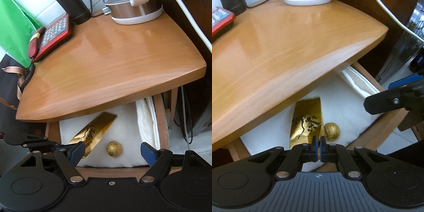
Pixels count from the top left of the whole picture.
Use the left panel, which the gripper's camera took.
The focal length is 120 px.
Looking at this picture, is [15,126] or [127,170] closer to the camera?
[127,170]

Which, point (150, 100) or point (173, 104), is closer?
point (150, 100)

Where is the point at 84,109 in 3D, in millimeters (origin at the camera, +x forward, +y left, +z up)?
(193, 34, -6)

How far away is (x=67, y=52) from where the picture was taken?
0.951 ft

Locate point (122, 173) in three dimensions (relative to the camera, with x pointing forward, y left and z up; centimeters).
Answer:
(22.6, -3.4, -14.0)

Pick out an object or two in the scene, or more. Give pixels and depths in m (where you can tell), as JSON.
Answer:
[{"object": "gold tea packet", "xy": [94, 132]}, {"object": "overhanging wooden bench", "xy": [112, 62], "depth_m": 0.197}, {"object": "gold foil-wrapped ball", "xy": [113, 148], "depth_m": 0.273}, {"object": "open drawer", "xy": [162, 129], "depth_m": 0.195}, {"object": "red telephone", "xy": [53, 36], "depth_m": 0.312}]

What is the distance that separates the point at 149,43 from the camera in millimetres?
179

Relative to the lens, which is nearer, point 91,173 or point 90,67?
point 90,67

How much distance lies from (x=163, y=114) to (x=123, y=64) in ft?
0.37

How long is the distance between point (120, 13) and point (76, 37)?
0.518 feet

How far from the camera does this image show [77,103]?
0.20m

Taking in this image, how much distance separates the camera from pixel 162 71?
149mm

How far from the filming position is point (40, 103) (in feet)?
0.82

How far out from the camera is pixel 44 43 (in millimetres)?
323

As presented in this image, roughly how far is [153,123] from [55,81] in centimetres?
22.2

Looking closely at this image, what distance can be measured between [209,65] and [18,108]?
475 millimetres

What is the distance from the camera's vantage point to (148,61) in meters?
0.17

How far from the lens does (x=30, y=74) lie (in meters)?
0.34
